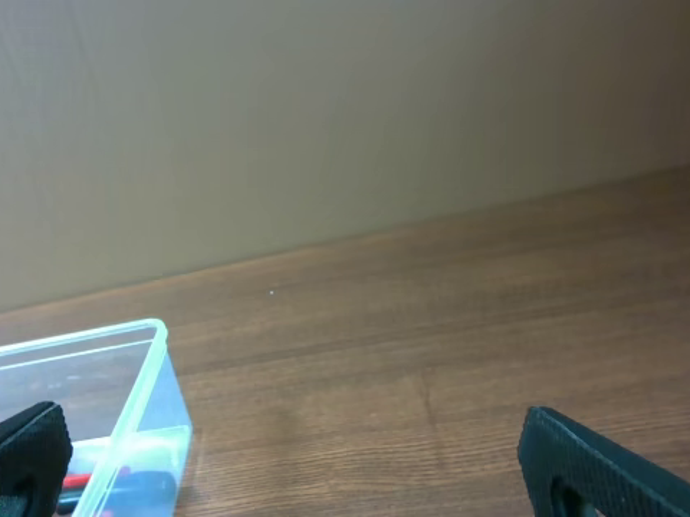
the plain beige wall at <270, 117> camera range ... 557 mm.
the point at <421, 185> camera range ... 616 mm.
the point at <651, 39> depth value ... 573 mm.
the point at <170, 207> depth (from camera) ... 591 mm.
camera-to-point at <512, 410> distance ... 333 mm.
